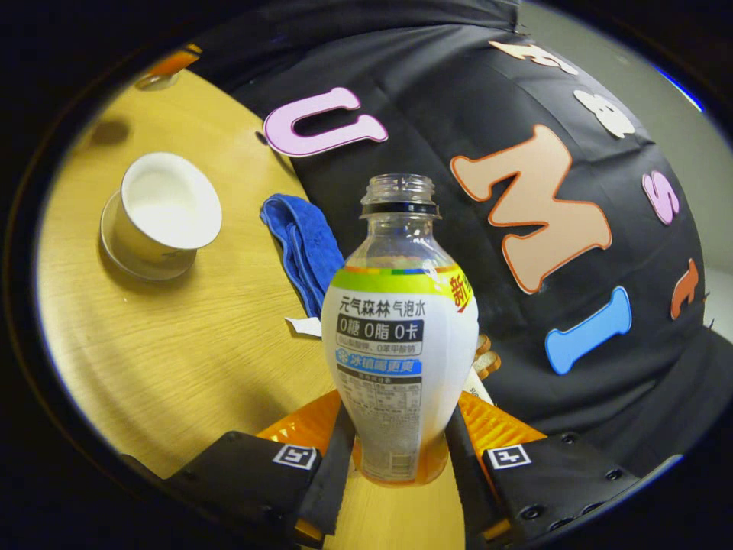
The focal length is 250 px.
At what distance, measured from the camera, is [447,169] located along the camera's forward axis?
19.58 inches

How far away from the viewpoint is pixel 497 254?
0.483 meters

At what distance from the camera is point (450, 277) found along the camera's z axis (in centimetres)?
7.4

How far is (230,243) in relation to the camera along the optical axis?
10.52 inches

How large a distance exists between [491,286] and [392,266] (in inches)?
19.84

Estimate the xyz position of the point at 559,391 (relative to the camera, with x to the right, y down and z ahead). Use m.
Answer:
(0.516, 0.366, 0.441)

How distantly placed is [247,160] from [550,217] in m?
0.668

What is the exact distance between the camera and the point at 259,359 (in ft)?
0.702

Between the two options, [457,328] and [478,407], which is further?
[478,407]

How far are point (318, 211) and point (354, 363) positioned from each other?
0.510m

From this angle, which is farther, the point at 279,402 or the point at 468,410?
the point at 279,402

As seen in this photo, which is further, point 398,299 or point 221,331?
point 221,331

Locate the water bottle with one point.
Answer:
(401, 344)

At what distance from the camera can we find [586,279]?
1.366 ft

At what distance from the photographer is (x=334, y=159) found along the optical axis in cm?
59.4

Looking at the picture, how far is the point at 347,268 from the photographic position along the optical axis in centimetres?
8.4

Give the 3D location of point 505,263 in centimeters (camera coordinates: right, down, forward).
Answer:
(30.8, -3.2, 47.9)

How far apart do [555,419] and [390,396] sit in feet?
2.579
